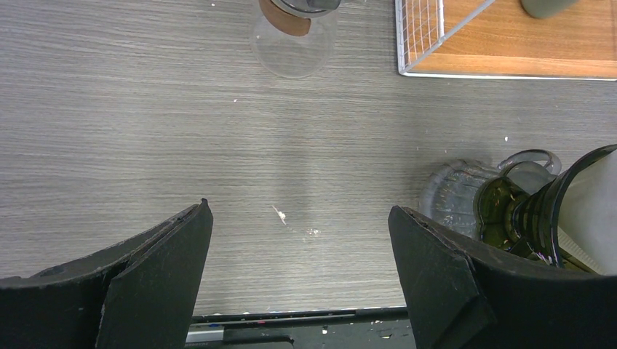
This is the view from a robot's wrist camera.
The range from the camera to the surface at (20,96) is 29.1 cm.
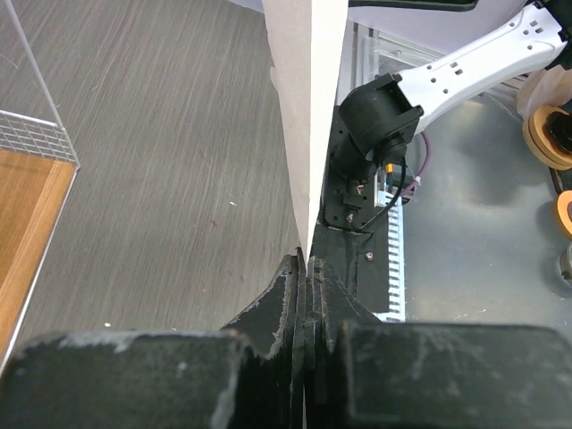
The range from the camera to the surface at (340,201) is 50.6 cm.
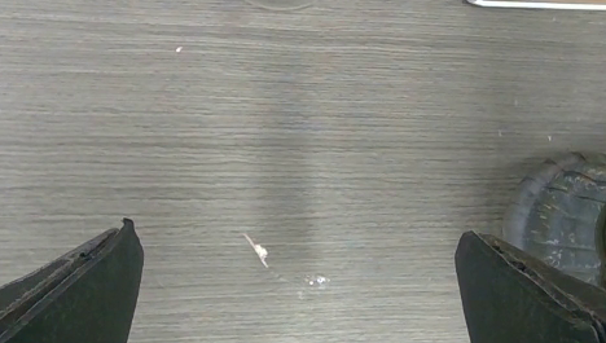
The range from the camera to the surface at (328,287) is 33.3 cm.
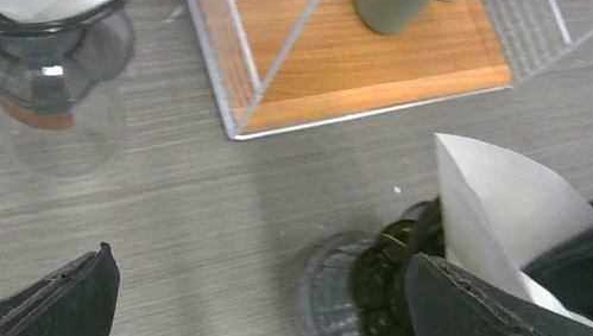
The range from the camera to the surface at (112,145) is 38.0 cm.
